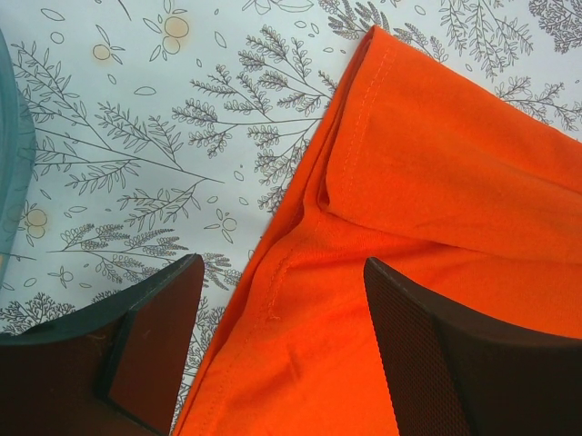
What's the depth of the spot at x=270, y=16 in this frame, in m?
0.201 m.
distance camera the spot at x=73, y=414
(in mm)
65 mm.
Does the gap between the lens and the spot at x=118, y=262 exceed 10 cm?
Yes.
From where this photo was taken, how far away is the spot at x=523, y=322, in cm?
25.4 cm.
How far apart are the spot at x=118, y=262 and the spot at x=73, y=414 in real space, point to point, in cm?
15.2 cm.
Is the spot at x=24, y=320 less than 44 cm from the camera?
Yes.
